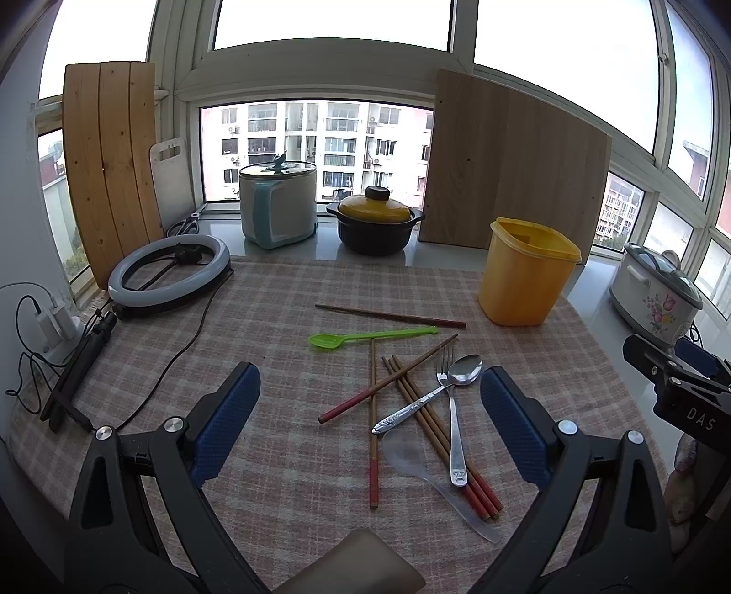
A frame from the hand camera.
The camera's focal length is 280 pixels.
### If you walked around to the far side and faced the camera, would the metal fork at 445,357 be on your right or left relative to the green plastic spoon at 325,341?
Left.

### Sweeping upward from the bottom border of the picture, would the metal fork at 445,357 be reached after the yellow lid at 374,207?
No.

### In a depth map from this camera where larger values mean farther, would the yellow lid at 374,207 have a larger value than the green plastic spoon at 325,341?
Yes.

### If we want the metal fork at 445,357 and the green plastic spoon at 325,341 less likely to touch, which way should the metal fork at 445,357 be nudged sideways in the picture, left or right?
Right.

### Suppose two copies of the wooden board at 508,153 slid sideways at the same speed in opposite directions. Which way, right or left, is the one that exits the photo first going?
Right.

